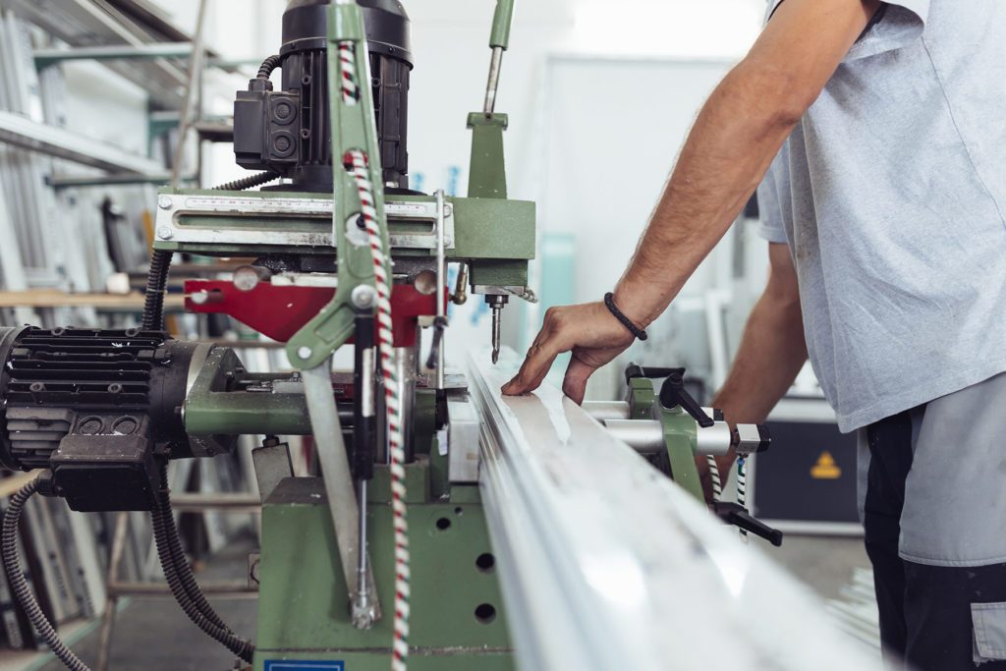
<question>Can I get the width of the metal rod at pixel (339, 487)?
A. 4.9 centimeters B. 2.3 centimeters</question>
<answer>B. 2.3 centimeters</answer>
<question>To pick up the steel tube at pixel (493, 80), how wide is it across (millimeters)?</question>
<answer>11 millimeters</answer>
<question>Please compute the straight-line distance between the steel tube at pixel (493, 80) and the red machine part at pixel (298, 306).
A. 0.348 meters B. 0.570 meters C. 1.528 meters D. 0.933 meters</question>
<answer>A. 0.348 meters</answer>
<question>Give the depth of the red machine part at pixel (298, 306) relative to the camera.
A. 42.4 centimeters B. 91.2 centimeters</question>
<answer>B. 91.2 centimeters</answer>
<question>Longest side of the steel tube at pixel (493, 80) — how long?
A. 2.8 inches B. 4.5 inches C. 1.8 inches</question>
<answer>A. 2.8 inches</answer>
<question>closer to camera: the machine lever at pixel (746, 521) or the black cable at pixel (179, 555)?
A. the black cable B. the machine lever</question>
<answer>B. the machine lever</answer>
